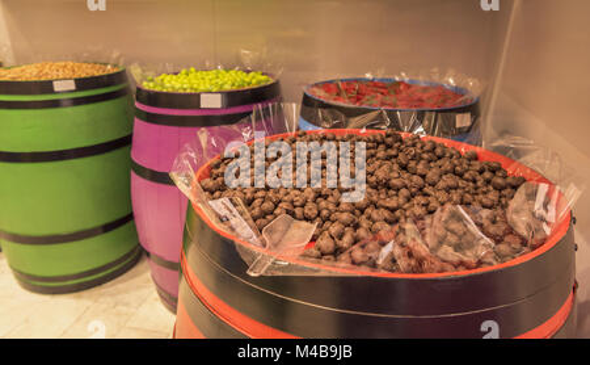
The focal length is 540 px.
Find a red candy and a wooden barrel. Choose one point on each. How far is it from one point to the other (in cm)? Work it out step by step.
Red candy: pixel (388, 95), depth ≈ 164.8 cm
Wooden barrel: pixel (369, 292), depth ≈ 83.7 cm
Difference in the image plane ≈ 46.5 cm
Depth difference = 164.8 - 83.7 = 81.1 cm
Straight-line distance = √(difference in the image plane² + depth difference²) = √(46.5² + 81.1²) = 93.5 cm
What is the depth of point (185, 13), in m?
2.21
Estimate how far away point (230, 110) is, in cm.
159.1
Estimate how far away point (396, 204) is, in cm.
101.0
